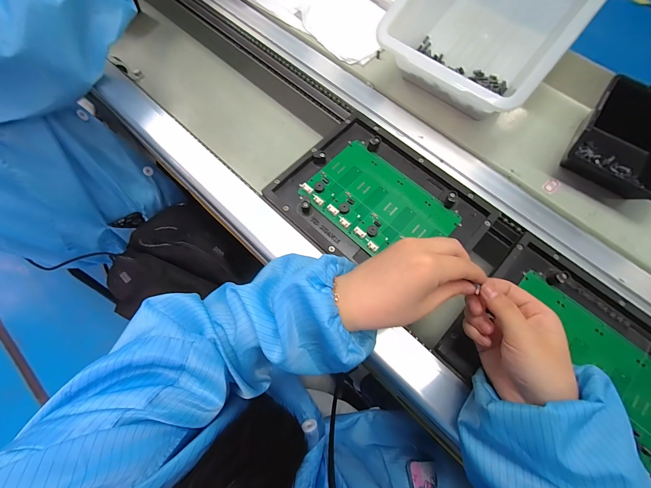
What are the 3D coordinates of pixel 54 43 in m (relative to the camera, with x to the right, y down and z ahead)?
(-0.353, -0.262, 0.369)

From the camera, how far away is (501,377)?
0.806 feet

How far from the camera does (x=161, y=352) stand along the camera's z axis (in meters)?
0.234

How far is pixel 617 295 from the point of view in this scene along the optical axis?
326mm

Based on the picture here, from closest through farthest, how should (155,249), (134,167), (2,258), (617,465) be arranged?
(617,465) < (155,249) < (134,167) < (2,258)

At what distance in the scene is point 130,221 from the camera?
62.7 centimetres

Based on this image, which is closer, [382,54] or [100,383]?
[100,383]

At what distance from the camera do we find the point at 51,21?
0.359 metres

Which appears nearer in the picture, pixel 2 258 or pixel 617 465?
pixel 617 465

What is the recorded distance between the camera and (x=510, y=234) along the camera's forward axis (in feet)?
1.217

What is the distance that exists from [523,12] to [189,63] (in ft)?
2.115

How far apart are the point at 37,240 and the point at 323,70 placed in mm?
637

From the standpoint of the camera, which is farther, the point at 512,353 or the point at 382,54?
the point at 382,54

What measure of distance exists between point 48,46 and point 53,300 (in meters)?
1.402

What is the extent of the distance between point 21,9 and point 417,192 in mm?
532

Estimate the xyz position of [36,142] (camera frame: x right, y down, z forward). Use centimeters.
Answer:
(-47.3, -16.6, 46.4)

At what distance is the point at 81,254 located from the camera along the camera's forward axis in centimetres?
59.1

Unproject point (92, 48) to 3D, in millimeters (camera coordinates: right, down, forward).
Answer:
(-332, -279, 405)

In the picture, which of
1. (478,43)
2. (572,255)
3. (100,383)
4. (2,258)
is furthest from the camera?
(2,258)

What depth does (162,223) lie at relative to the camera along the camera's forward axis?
0.611m

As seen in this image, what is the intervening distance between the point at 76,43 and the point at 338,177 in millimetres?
403

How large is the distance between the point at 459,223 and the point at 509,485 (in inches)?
10.19

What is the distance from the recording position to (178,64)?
25.40 inches
